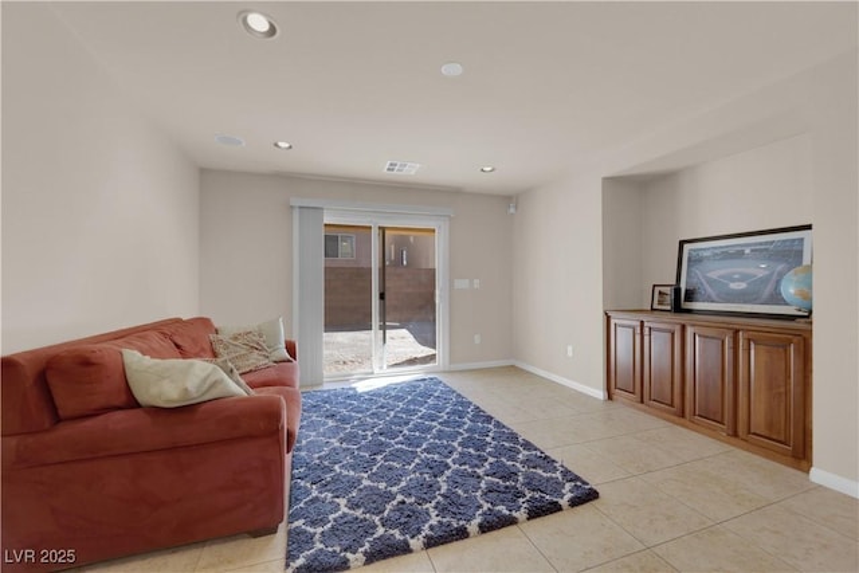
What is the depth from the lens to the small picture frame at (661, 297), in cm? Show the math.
Edge pixels: (662, 284), (662, 311)
Actual size across the view ≈ 26.5 cm
Apparent size = 311 − 284 = 27 px
Focal length ≈ 350 px
Depth = focal length × actual size / apparent size = 350 × 26.5 / 27 = 343.5 cm
